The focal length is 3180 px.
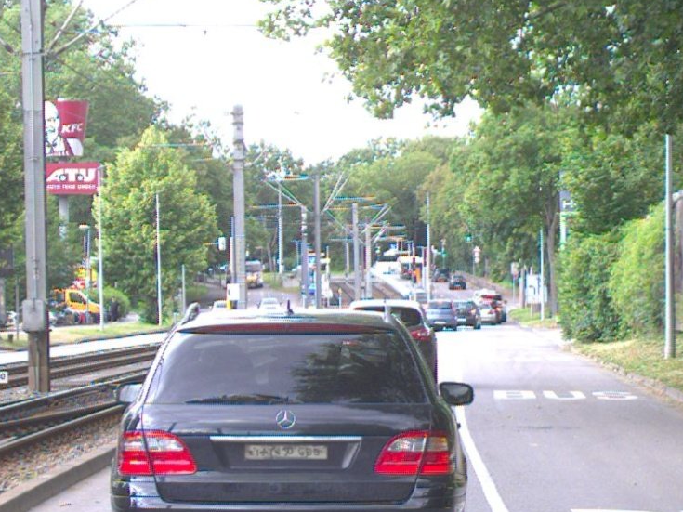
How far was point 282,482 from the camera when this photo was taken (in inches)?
573

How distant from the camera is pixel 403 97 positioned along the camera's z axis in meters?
43.2

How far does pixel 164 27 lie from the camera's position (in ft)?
171

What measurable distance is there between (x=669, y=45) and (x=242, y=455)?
30403 millimetres

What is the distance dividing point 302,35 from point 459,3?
25.7 feet

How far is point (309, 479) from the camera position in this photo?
580 inches

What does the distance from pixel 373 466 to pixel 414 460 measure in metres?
0.20

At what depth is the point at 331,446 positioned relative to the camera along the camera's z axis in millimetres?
14656

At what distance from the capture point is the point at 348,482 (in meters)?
14.5

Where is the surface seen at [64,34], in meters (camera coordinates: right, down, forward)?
(-4.49, -3.55, 51.69)

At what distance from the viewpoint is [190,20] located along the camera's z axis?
52123 mm

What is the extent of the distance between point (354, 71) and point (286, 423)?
3304cm

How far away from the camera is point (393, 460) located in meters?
14.6

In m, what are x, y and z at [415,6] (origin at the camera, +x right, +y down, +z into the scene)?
(1.00, -3.33, 42.88)

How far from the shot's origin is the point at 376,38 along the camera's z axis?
4318 centimetres

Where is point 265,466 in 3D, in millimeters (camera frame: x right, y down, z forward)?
(-354, 969, 14780)
